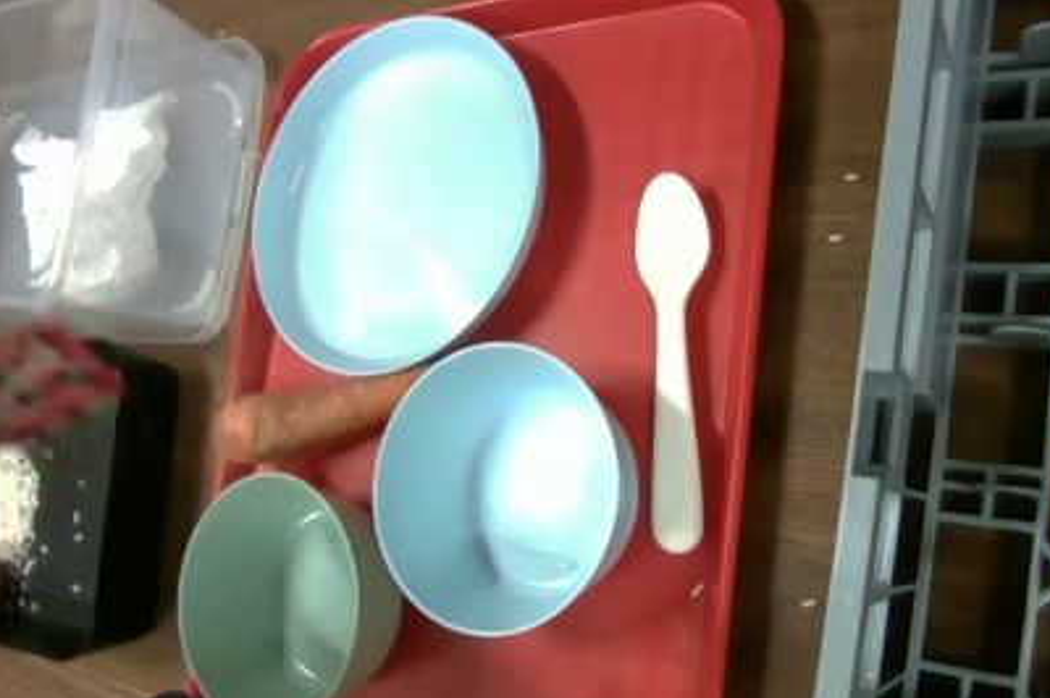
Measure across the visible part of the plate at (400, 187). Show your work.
True size ~ 18.4 cm
Edge pixels: (341, 370), (458, 22)
Size in pixels = sqrt((458 - 341)**2 + (370 - 22)**2) = 367 px
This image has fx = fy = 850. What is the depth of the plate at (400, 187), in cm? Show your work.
Depth = focal length * true size / size in pixels = 850 * 18.4 / 367 = 42.6 cm
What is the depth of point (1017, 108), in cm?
30.5
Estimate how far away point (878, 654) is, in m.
0.247
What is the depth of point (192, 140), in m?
0.474
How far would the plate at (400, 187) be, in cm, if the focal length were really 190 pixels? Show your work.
Depth = focal length * true size / size in pixels = 190 * 18.4 / 367 = 9.5 cm
